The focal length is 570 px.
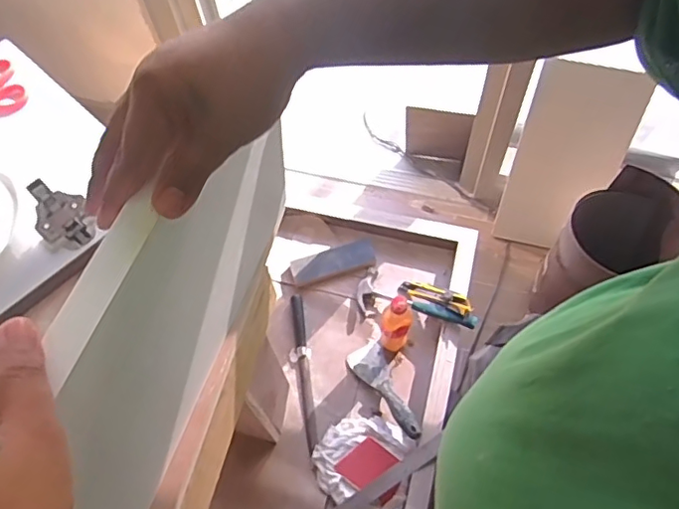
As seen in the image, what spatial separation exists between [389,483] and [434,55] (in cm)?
79.6

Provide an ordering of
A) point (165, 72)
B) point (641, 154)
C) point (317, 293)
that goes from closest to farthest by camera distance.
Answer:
point (165, 72) → point (317, 293) → point (641, 154)

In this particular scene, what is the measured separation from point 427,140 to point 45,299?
4.470 ft

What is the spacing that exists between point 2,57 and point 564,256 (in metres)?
1.075

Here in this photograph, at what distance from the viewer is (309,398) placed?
41.68 inches

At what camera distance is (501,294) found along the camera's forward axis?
1.525 meters

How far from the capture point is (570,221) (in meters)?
1.209

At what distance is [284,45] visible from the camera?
30.0 cm

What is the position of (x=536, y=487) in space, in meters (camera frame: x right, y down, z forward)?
(0.100, 0.119, 0.287)

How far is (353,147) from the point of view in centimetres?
185.0

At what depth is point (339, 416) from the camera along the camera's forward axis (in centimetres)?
104.4

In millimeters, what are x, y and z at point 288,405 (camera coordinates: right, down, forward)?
(-94, 280, 1057)

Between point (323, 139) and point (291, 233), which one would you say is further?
point (323, 139)

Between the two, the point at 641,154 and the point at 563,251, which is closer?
the point at 563,251

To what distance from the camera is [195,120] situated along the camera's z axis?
0.303 m

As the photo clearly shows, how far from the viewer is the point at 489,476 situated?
32.8cm

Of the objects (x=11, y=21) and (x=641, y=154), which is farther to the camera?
(x=11, y=21)

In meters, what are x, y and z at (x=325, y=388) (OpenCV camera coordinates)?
(-0.026, 0.252, 1.072)

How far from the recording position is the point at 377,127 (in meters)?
1.833

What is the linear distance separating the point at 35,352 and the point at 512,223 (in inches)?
56.97

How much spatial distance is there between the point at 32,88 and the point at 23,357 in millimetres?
533

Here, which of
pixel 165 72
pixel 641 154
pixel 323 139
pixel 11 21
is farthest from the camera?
pixel 323 139

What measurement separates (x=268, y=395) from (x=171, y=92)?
678mm
